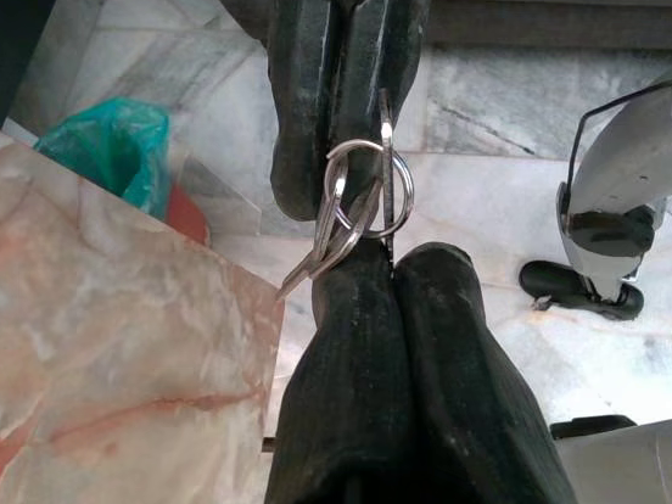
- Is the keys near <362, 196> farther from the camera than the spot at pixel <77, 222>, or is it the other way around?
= spot at pixel <77, 222>
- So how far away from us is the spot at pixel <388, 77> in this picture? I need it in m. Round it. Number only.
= 0.09
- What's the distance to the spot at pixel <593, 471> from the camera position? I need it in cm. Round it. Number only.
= 35
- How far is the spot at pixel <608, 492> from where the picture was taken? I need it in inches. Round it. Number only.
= 13
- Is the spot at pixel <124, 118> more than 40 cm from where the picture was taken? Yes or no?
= yes
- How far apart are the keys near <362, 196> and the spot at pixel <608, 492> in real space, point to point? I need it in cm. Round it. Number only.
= 35
